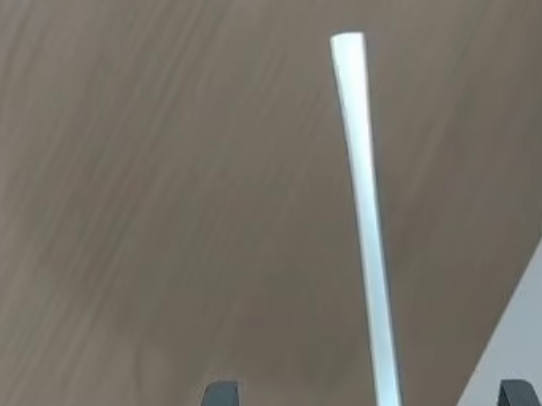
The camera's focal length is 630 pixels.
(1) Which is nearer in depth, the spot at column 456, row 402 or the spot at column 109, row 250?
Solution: The spot at column 109, row 250
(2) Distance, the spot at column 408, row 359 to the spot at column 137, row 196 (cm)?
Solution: Approx. 38.2 cm
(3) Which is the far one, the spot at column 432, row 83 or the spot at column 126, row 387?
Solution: The spot at column 432, row 83
